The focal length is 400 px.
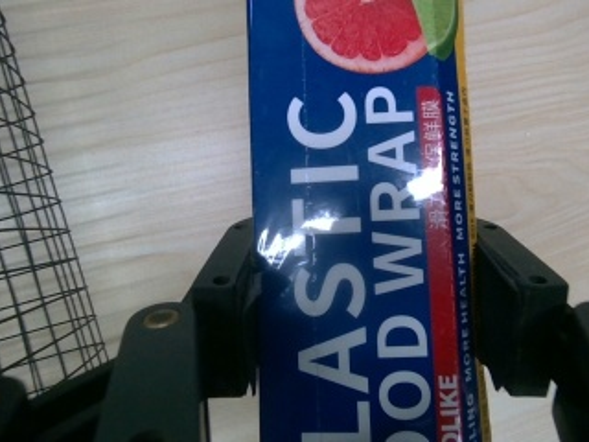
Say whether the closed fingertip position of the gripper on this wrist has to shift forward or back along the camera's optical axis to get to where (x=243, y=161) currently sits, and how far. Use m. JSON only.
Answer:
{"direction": "forward", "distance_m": 0.114}

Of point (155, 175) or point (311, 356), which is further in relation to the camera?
point (155, 175)

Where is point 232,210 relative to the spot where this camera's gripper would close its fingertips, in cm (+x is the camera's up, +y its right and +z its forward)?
(1.3, -5.2, 11.4)

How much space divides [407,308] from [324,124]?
0.042 m

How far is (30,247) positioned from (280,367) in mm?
195

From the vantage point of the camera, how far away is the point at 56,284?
0.726 feet

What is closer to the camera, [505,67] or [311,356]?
[311,356]

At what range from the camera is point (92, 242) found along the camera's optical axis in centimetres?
22.1

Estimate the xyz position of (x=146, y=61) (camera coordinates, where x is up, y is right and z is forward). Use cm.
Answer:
(8.6, -8.0, 22.1)

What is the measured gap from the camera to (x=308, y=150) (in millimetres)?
85

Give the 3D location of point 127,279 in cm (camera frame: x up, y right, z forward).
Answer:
(-3.1, -9.0, 22.3)

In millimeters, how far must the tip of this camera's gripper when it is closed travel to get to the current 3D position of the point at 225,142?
136

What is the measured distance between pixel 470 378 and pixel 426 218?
3.3 centimetres

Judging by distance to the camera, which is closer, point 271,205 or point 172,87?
point 271,205

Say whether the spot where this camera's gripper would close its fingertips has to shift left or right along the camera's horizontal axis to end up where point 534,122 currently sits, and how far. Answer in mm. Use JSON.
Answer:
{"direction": "right", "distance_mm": 135}

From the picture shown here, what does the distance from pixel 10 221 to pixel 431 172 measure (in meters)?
0.223

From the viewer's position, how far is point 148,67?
22.1 cm

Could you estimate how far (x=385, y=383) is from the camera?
3.02 inches

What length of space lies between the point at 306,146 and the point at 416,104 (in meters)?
0.025

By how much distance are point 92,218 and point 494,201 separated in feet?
0.764

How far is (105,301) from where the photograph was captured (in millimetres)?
223

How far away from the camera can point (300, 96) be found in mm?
87

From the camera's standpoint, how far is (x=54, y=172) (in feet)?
0.719

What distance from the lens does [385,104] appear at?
3.29 inches

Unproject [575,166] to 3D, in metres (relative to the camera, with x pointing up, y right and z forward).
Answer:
(0.035, 0.182, 0.245)
